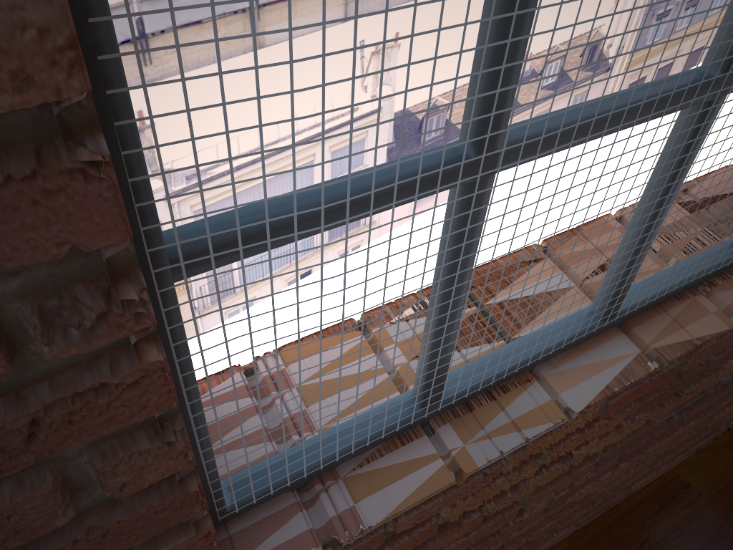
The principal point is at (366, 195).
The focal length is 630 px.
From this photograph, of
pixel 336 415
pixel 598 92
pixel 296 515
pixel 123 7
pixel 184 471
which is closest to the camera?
pixel 184 471

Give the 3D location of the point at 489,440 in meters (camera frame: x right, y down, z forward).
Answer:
(0.15, 0.30, 0.78)

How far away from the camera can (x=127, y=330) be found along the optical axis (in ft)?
1.06

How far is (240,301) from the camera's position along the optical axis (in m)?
6.17

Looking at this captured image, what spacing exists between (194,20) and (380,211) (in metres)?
4.01

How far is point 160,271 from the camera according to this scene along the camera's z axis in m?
0.42

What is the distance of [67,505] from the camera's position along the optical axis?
15.8 inches

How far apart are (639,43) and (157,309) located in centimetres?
933

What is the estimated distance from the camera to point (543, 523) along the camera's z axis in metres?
1.16

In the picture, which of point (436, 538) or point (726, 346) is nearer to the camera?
point (436, 538)

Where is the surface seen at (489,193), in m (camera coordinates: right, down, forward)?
(0.11, 0.00, 0.56)

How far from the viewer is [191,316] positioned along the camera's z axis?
5824mm

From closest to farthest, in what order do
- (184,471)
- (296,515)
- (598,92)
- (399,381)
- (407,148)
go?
(184,471) < (296,515) < (399,381) < (407,148) < (598,92)

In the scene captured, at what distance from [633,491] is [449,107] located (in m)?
5.40

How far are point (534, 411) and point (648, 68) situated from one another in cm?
962

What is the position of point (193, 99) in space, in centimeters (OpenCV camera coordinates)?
(-123, -69, 450)

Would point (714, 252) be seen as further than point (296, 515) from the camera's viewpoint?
Yes

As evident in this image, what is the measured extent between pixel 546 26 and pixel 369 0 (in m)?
2.72

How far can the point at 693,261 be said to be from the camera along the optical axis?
998 millimetres

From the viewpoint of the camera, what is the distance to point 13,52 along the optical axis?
0.70 ft

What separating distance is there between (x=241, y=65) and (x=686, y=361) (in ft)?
13.4

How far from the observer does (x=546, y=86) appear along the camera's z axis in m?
7.65

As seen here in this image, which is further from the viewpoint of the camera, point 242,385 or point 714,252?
point 714,252
